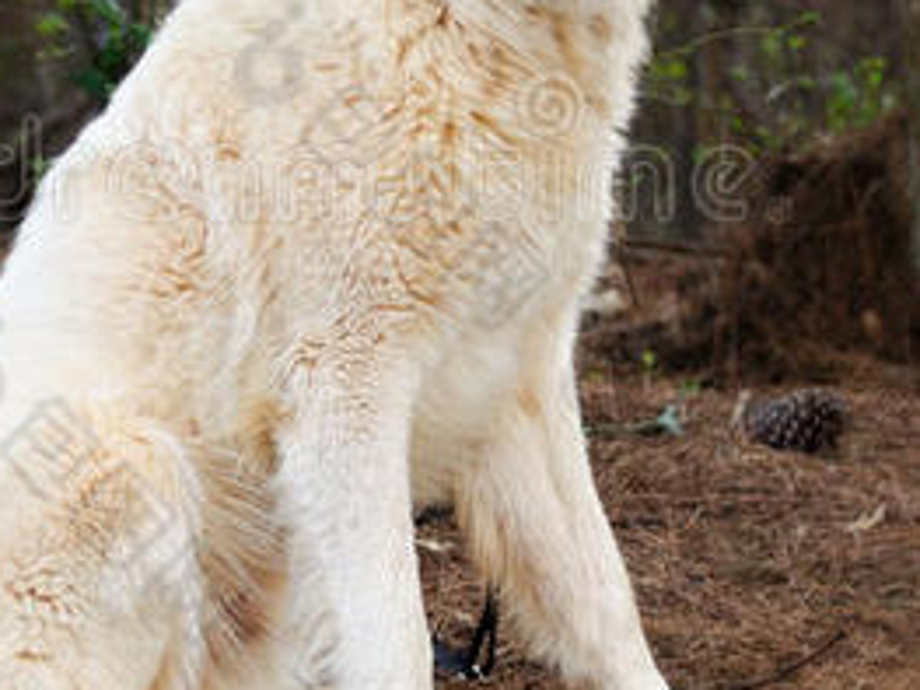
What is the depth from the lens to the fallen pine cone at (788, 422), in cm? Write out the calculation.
Edge pixels: (740, 421), (849, 421)
Physical size parallel to the image plane ≈ 32.3 cm
Apparent size = 849 - 740 = 109 px
Focal length ≈ 1800 px
Depth = focal length * physical size / apparent size = 1800 * 32.3 / 109 = 533.4 cm
